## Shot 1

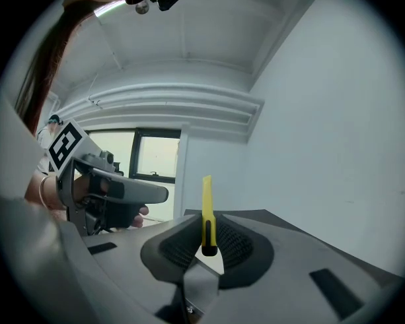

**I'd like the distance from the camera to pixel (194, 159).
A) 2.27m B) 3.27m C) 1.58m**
C

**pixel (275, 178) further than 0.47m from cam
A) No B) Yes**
B

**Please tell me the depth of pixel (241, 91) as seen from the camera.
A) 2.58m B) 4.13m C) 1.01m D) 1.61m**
D

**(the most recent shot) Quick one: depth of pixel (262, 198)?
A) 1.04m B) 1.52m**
A

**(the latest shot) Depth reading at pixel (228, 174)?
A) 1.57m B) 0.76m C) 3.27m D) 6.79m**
A

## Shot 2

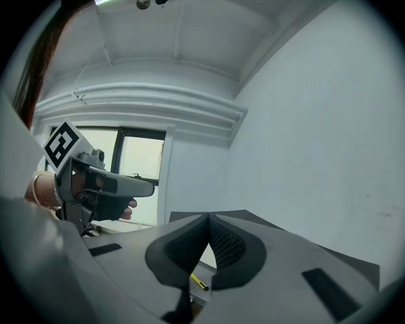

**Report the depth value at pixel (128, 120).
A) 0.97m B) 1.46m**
B

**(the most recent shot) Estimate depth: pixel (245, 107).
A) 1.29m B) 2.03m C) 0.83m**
A

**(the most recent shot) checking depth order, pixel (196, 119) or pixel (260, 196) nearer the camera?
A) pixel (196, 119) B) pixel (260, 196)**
B

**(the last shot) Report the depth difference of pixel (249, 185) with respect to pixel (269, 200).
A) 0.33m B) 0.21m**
A

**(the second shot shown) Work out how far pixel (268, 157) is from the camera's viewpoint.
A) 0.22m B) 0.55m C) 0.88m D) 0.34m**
C

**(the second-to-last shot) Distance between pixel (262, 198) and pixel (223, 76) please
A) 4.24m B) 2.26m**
B

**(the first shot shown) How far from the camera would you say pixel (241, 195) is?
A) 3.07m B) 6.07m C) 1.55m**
C

